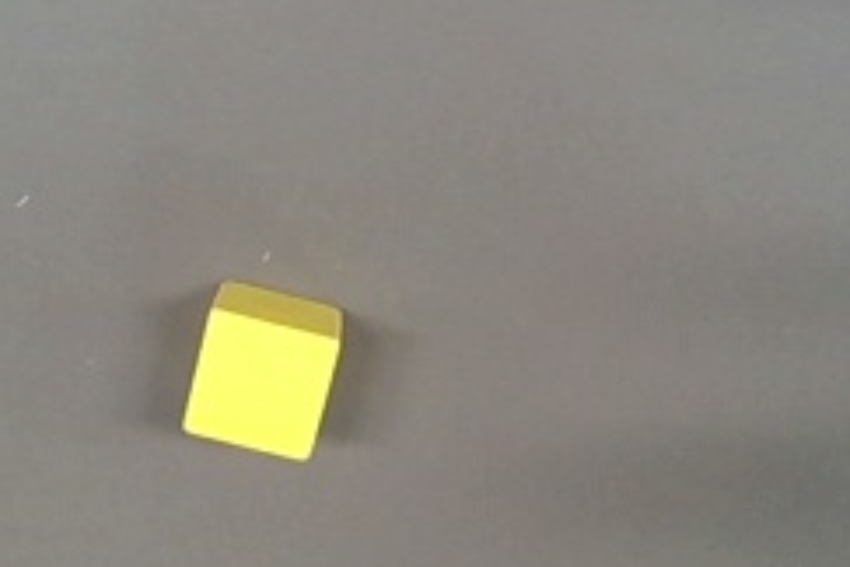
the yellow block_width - 4.9 cm
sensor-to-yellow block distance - 50.3 cm
